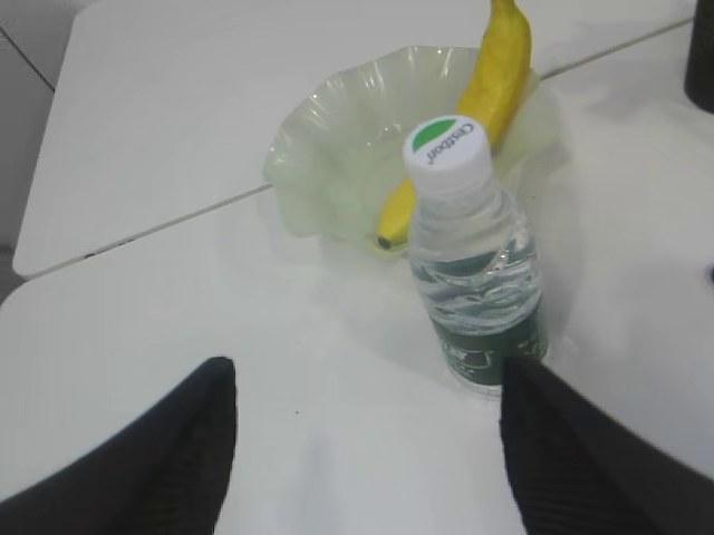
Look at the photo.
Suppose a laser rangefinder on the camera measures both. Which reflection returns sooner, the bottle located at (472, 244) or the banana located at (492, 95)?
the bottle
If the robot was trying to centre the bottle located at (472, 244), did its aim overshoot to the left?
yes
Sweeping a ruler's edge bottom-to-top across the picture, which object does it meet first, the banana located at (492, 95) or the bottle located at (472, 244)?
the bottle
